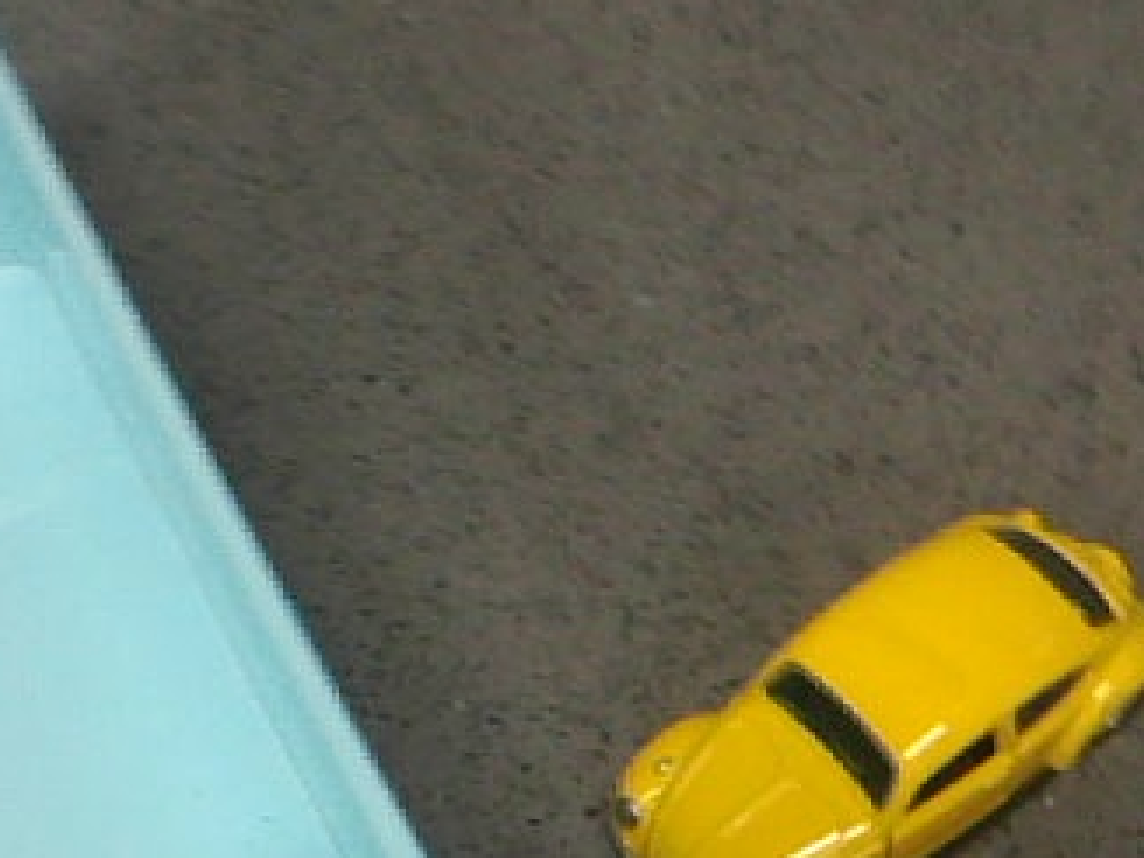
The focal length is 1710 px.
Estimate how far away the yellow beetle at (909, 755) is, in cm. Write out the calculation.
Actual size ≈ 4.5 cm
Endpoints: (808, 628), (967, 828)
Size in the image = √((967 - 808)² + (828 - 628)²) = 256 px
Depth = focal length · actual size / size in the image = 1710 · 4.5 / 256 = 30.1 cm
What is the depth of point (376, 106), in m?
0.431
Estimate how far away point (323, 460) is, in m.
0.377
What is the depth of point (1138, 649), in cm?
30.6
